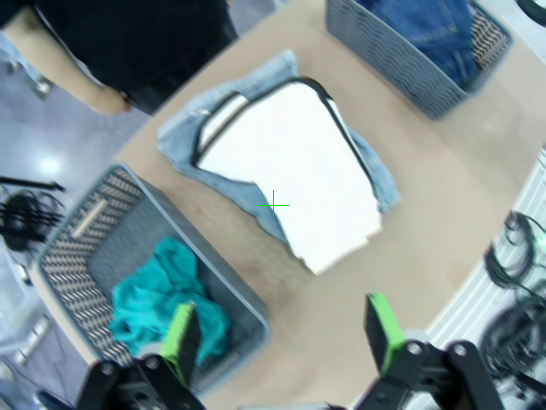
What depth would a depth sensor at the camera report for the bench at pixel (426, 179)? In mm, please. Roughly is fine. 471 mm
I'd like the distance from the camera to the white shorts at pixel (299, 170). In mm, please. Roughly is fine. 430 mm
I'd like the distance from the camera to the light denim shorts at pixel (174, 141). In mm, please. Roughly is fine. 470 mm
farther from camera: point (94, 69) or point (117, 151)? Point (117, 151)
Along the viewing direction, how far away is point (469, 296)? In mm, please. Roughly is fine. 572 mm
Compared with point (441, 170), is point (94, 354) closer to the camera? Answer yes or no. Yes
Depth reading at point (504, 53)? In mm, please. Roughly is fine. 363 mm
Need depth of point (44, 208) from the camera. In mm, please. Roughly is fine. 1434 mm
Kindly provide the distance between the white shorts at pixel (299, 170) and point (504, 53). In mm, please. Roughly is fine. 413 mm
